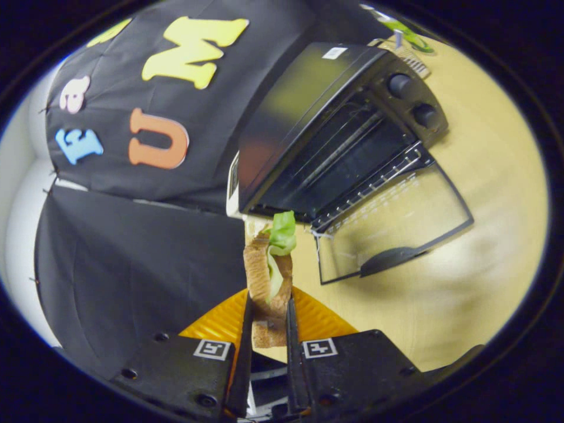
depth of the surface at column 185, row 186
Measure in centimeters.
approx. 81.5 centimeters
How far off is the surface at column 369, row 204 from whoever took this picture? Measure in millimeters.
approx. 313 millimeters
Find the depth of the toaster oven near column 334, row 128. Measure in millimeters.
approx. 184 millimeters
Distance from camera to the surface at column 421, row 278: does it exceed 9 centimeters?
yep
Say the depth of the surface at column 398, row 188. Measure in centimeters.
approx. 26.9 centimeters
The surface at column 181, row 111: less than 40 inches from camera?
yep
